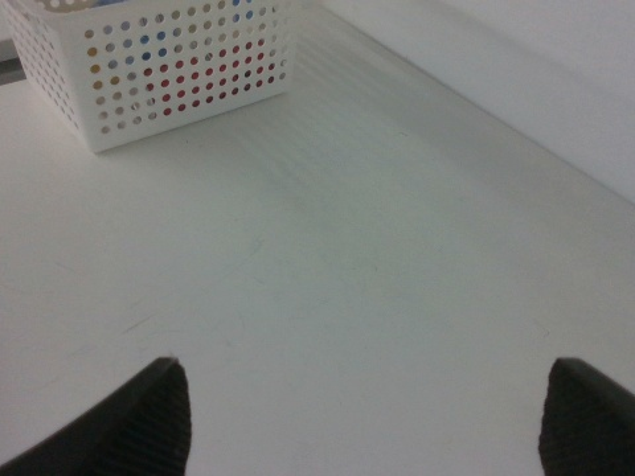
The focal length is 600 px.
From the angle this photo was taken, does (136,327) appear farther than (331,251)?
No

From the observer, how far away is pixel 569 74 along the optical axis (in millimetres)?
605

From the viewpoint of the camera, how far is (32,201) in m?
0.542

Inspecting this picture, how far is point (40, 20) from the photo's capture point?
494 millimetres

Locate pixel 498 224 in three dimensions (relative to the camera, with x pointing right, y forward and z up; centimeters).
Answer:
(17.4, 57.3, 1.3)

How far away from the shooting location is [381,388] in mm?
432

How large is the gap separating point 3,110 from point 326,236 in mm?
370

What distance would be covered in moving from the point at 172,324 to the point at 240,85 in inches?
12.03

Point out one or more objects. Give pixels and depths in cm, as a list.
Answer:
- dustbin (154, 79): 57.3 cm
- tabletop (352, 304): 48.6 cm

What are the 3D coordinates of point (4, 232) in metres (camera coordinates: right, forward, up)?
(-0.261, 0.512, 0.005)

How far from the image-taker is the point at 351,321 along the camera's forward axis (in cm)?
47.4

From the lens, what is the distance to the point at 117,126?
57.9 cm

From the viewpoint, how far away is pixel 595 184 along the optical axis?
0.631 meters

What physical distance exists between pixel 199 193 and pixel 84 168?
113 millimetres

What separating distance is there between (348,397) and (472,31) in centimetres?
46.4

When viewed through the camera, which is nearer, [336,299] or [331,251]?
[336,299]

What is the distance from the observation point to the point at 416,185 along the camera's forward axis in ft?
1.984

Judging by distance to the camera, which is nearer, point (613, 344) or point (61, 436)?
point (61, 436)
